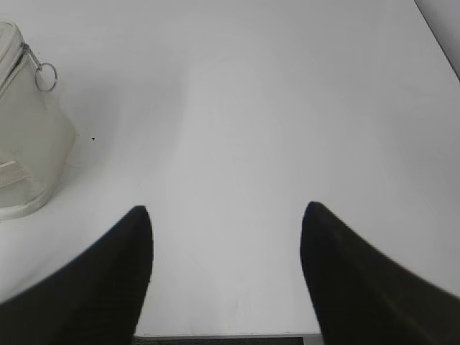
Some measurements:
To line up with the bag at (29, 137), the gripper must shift left.
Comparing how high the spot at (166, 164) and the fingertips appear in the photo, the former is higher.
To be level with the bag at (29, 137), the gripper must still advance 22.3 centimeters.
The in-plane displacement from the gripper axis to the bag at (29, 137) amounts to 18.6 centimeters left and 4.8 centimeters down.
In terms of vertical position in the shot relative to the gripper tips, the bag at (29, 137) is further up.
